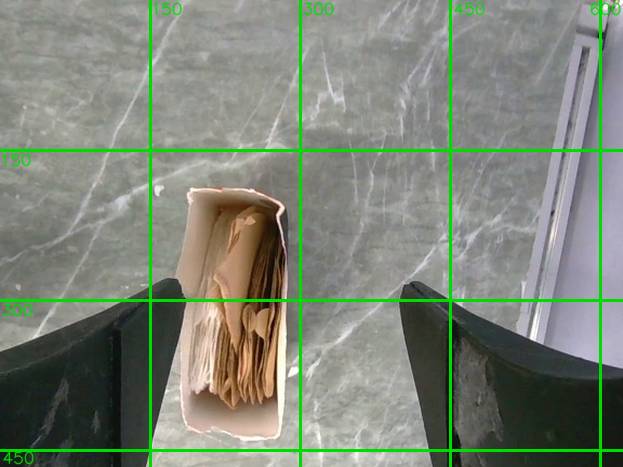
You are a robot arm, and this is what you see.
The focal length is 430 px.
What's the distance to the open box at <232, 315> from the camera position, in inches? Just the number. 9.8
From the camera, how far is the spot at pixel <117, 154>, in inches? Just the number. 14.0
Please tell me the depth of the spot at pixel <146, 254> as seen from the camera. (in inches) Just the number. 14.1
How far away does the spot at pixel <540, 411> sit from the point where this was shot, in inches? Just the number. 2.4
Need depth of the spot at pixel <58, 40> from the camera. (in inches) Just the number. 13.8
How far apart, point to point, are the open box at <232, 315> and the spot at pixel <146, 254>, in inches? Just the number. 5.8
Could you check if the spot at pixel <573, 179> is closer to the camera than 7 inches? No.
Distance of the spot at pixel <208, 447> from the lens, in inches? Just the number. 14.3
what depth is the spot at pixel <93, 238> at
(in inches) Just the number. 14.0
